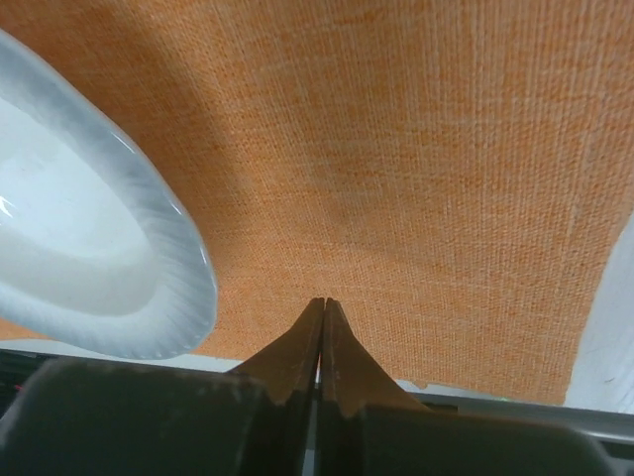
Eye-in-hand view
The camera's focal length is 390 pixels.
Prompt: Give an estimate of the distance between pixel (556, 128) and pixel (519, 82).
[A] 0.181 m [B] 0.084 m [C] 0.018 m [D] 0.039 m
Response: C

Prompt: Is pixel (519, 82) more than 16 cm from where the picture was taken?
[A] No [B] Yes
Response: A

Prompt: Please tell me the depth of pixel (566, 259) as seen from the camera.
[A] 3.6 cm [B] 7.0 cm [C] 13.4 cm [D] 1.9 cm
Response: C

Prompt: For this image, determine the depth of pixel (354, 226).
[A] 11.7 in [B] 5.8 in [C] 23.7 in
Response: B

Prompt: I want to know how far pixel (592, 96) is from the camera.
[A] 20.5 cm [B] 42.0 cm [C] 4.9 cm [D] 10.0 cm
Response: D

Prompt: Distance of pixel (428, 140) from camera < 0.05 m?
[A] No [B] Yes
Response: A

